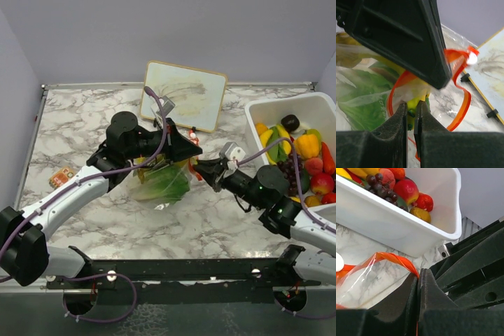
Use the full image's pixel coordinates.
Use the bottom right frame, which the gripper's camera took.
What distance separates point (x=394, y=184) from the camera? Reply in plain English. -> From where the picture was taken, point (x=394, y=184) is about 0.593 meters away.
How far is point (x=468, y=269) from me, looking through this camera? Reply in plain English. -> The distance from the camera to point (x=468, y=269) is 0.168 meters.
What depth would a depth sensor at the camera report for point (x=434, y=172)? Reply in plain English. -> The distance from the camera to point (x=434, y=172) is 0.630 meters.
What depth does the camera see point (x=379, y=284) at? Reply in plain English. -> Measured from the camera, point (x=379, y=284) is 0.459 meters away.
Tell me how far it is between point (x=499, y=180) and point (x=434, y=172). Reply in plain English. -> The distance of point (x=499, y=180) from point (x=434, y=172) is about 0.212 meters.
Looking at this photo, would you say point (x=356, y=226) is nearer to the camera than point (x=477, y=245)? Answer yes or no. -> no
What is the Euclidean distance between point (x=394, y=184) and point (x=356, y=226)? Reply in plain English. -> distance from point (x=394, y=184) to point (x=356, y=226) is roughly 0.199 meters
